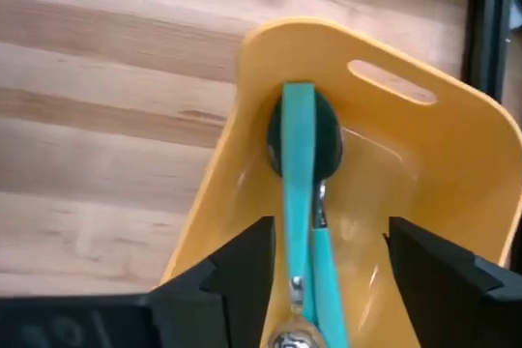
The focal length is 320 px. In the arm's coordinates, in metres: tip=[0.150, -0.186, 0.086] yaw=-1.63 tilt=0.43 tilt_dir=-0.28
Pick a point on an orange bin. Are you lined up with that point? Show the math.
Orange bin: at (454, 184)
Spot straight below the gripper: (313, 214)
Error right in the picture ≈ 0.084 m
Error up in the picture ≈ 0.017 m
Picture right, in the arm's axes = (cos(yaw), sin(yaw)) = (cos(-1.63), sin(-1.63)) = (-0.059, -0.998)
Picture up, in the arm's axes = (-sin(yaw), cos(yaw)) = (0.998, -0.059)
Move = error right × picture right + error up × picture up = 0.084 × (-0.059, -0.998) + 0.017 × (0.998, -0.059) = (0.012, -0.085) m
Target = tip + move = (0.150, -0.186) + (0.012, -0.085) = (0.162, -0.271) m
Distance to move = √(0.012² + (-0.085)²) = 0.086 m
Lined up (within 0.02 m)? 0.086 ≥ 0.02, so no
